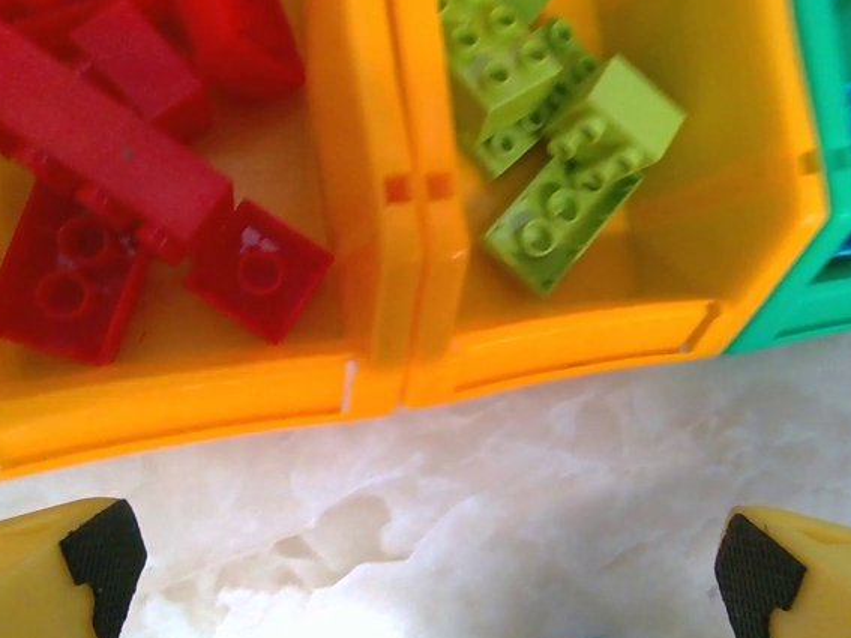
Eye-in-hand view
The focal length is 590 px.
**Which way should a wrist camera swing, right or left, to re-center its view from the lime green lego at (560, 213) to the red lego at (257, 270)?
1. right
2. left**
2. left

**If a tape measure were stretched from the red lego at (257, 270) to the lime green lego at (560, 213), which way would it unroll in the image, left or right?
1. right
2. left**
1. right

